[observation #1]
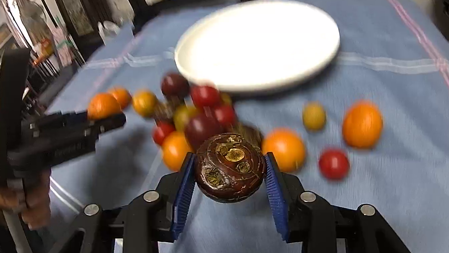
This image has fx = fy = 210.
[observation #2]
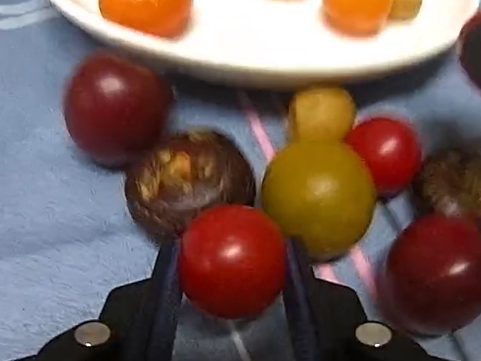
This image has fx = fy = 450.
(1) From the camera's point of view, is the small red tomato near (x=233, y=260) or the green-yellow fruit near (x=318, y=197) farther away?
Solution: the green-yellow fruit
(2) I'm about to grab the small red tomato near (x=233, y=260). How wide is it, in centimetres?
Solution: approximately 2.6 centimetres
